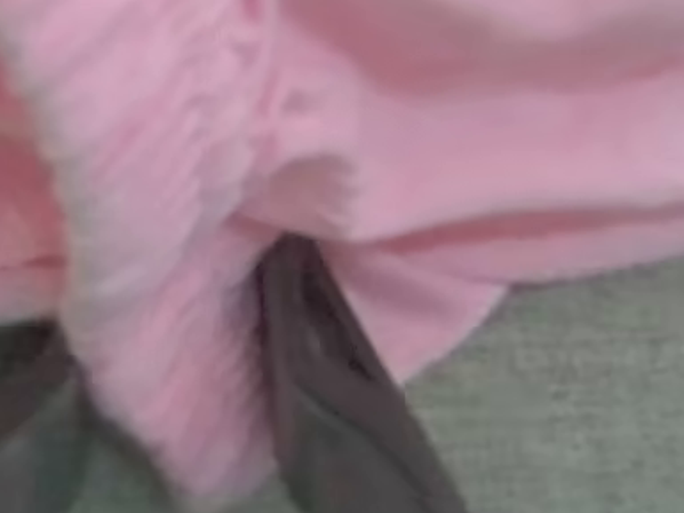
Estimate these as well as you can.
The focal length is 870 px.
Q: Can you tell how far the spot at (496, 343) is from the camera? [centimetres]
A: roughly 11.1 centimetres
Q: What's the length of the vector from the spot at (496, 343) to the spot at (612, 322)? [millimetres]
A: roughly 17 millimetres
